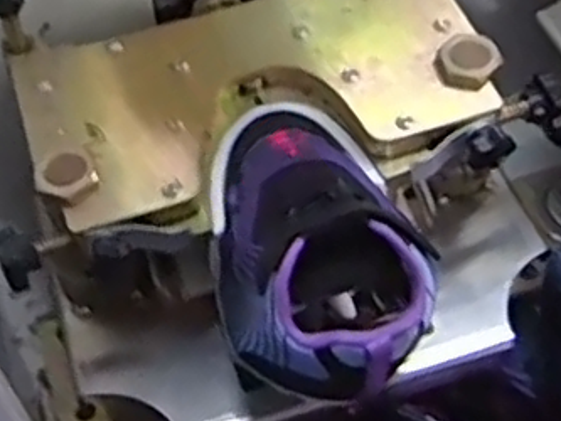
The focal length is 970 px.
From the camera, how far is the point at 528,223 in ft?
2.136

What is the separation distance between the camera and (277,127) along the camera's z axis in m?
0.601

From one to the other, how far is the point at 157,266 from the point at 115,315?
0.046m

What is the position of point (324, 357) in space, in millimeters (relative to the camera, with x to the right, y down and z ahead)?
(21, 72, 475)

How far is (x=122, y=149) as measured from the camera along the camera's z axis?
566 millimetres

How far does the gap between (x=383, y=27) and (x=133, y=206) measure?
19.9 centimetres

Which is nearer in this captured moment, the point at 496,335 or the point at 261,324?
the point at 261,324

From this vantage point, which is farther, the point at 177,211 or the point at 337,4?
the point at 337,4

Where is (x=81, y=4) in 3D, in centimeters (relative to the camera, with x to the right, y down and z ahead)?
(-13.4, -13.9, 64.7)

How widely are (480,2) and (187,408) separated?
1.312ft

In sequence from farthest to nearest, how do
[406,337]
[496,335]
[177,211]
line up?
[496,335] > [177,211] > [406,337]

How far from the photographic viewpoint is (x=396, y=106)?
0.582m

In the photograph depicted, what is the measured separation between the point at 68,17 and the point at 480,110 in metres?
0.281

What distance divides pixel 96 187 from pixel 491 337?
0.261m

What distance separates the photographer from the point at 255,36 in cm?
61.5

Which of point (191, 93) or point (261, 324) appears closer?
point (261, 324)

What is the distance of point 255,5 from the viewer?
0.628 meters

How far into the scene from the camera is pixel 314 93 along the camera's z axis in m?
0.611

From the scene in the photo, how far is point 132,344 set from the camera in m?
0.619

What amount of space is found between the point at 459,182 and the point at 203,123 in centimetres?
17.9

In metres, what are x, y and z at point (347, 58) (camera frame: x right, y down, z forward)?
(0.042, -0.096, 0.608)

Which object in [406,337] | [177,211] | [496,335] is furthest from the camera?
[496,335]

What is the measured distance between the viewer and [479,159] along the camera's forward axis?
571 millimetres
